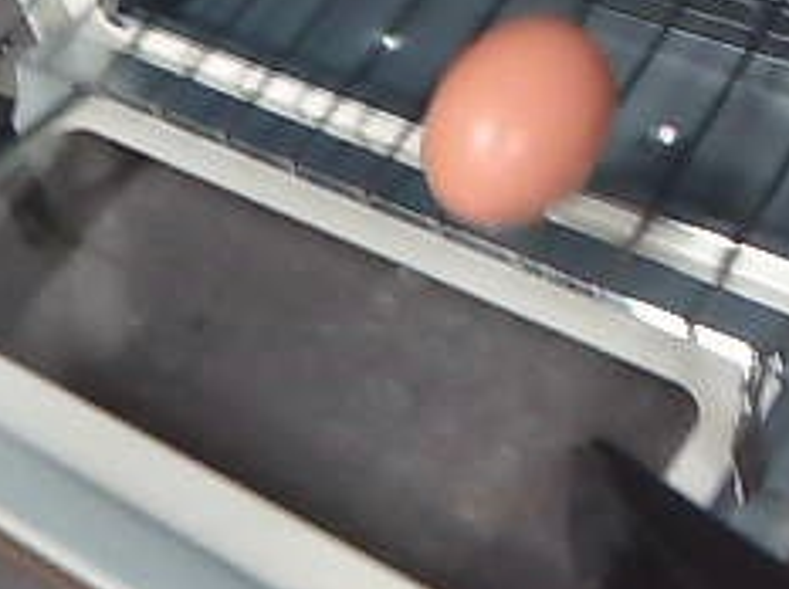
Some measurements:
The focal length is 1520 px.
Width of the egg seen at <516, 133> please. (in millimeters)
About 46 millimeters
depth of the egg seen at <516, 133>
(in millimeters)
About 373 millimeters
